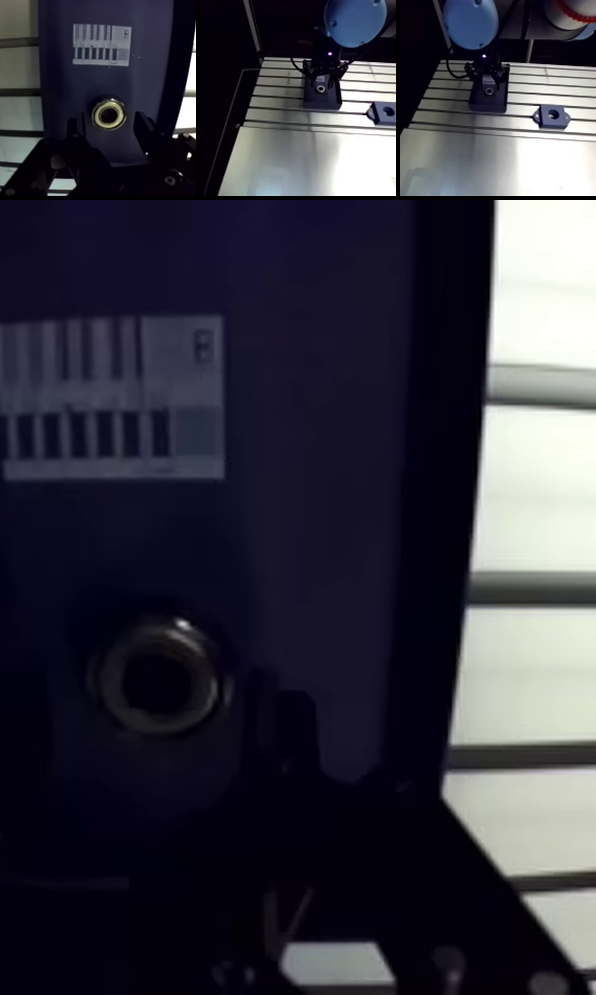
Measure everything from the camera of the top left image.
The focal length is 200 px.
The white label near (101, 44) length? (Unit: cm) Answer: 5.1
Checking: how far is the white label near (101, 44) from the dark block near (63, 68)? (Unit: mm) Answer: 40
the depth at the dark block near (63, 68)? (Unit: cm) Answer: 17.6
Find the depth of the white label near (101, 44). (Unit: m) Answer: 0.166
